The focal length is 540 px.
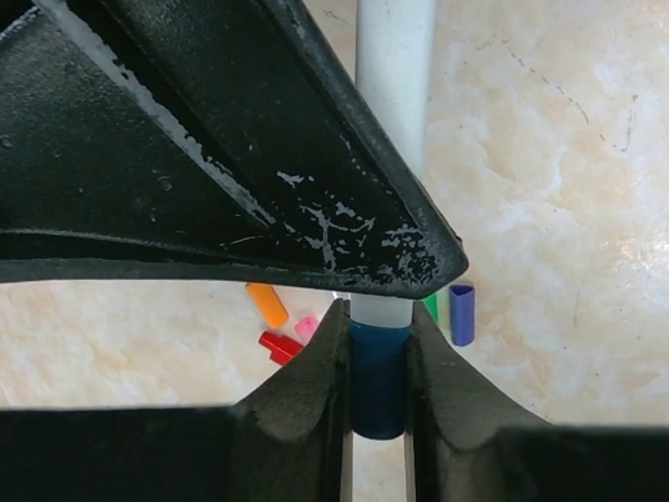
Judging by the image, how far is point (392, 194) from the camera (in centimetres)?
9.4

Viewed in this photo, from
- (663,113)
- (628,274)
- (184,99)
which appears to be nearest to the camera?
(184,99)

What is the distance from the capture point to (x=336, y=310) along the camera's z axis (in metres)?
0.133

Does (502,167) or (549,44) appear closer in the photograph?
(549,44)

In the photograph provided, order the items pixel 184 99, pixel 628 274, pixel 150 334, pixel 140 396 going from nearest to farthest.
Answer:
1. pixel 184 99
2. pixel 628 274
3. pixel 150 334
4. pixel 140 396

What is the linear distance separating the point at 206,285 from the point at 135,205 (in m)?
0.254

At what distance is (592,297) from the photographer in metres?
0.243

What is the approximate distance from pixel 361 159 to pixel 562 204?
0.172 meters

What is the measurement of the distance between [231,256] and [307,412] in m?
0.032

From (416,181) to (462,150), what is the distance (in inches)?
6.16

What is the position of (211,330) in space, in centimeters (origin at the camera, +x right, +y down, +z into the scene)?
(-7.7, 5.0, 34.9)

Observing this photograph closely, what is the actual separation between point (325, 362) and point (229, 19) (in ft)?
0.191

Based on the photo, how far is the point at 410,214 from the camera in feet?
0.316

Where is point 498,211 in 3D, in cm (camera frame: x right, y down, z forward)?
(7.6, -1.8, 24.5)

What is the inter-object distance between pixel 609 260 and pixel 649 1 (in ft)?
0.351

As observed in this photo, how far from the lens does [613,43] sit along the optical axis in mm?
199

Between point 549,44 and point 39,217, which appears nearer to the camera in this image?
point 39,217

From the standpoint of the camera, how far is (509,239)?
0.814 feet

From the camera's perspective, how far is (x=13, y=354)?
0.448m

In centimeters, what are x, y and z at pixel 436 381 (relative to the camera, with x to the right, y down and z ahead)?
(1.7, 2.2, 8.9)

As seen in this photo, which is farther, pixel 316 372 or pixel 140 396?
pixel 140 396

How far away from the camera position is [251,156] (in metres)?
0.086

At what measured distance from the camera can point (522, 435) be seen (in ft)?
0.127
